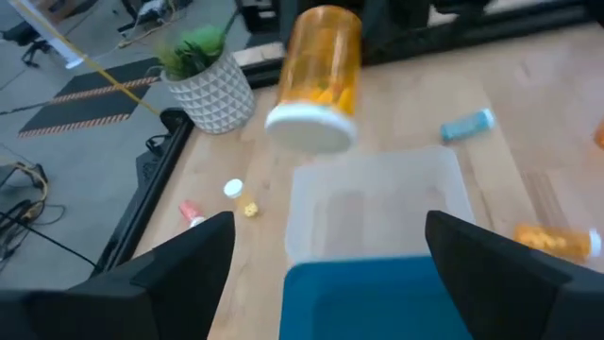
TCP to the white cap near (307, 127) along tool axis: 4.2 centimeters
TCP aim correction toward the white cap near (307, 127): 0.9 centimeters to the left, then 2.7 centimeters up
